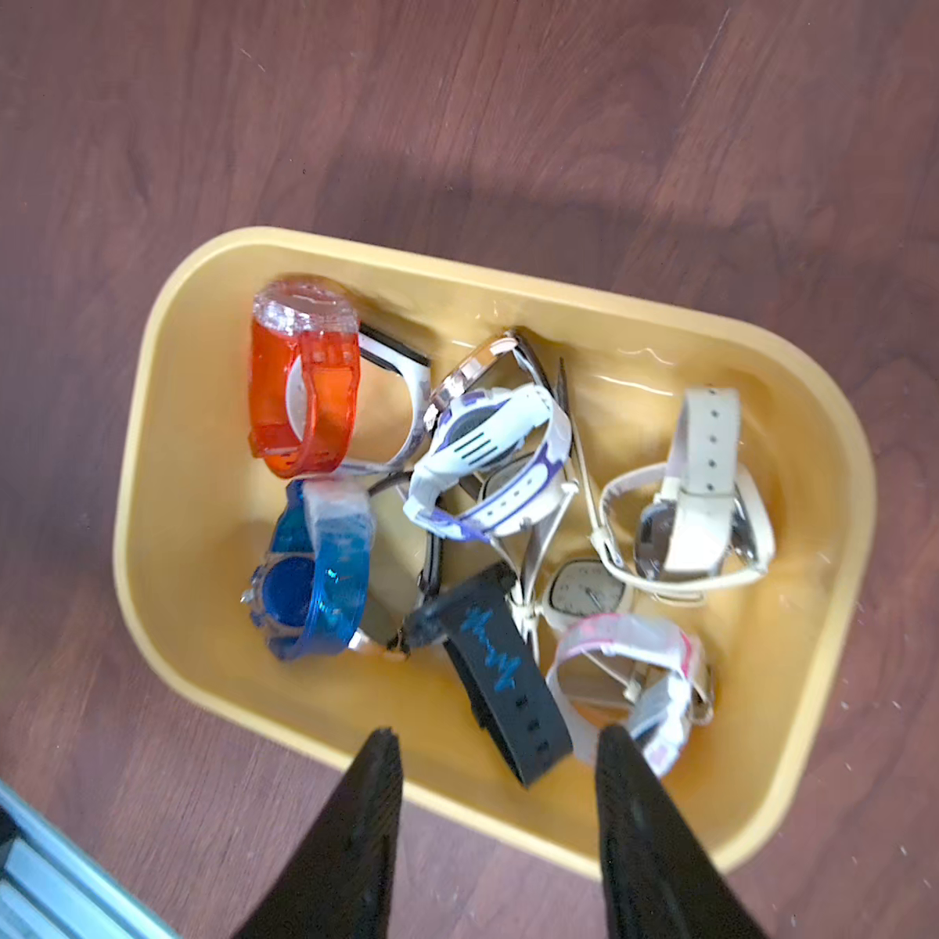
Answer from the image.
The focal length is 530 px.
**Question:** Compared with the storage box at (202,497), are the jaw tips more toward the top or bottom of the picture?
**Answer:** Bottom.

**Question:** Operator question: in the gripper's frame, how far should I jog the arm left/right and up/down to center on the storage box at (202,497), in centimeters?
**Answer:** Left: 13.3 centimetres, down: 2.6 centimetres.

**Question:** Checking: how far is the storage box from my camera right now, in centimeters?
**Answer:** 22.7 centimetres.

